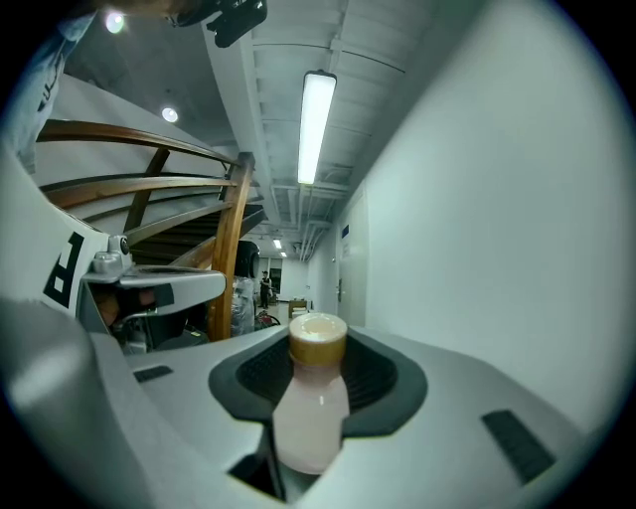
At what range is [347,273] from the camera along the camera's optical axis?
1.586 metres

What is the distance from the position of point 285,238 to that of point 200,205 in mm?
1886

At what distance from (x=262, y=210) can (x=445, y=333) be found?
95.68 inches

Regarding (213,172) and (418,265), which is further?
(213,172)

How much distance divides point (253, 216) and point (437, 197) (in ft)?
6.120

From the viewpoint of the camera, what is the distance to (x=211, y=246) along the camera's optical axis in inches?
35.68

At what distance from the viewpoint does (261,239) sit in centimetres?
350.0

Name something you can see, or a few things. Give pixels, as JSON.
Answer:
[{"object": "small pale-pink plastic bottle", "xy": [311, 404]}]

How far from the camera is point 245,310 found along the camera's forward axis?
1.322 meters

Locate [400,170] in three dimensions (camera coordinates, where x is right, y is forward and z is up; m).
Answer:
(0.470, 0.747, 0.477)

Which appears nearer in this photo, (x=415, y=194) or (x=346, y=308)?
(x=415, y=194)

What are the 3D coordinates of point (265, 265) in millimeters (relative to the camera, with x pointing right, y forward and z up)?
(-1615, 4309, -403)

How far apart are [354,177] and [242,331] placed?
1.936 m

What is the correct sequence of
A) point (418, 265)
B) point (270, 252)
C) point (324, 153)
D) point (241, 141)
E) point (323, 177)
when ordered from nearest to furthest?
1. point (418, 265)
2. point (241, 141)
3. point (324, 153)
4. point (323, 177)
5. point (270, 252)

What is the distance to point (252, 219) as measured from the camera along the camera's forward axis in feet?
5.807

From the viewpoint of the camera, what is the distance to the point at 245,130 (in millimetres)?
892

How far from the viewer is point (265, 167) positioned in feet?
4.512

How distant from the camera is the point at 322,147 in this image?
4.229 ft
